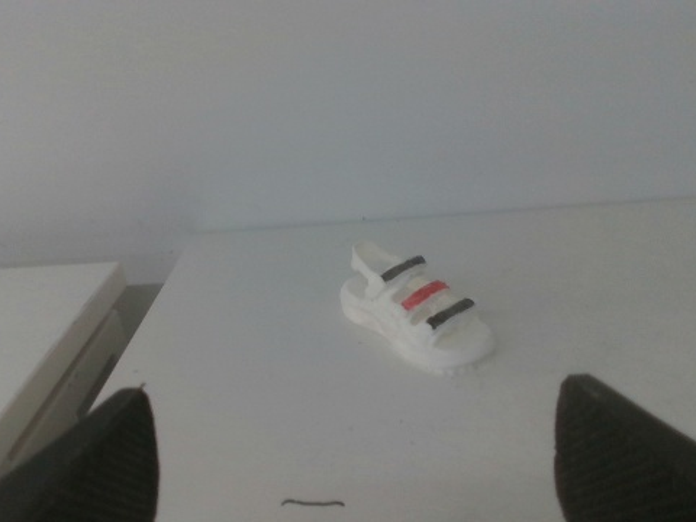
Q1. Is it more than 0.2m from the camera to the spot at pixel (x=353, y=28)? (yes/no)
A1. yes

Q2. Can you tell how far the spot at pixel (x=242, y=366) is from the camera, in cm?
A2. 44.0cm

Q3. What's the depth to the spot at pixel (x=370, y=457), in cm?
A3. 35.0cm

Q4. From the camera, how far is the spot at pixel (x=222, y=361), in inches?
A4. 17.6in

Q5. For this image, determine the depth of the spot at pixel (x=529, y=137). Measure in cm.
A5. 61.3cm

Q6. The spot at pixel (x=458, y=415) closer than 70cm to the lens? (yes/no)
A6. yes

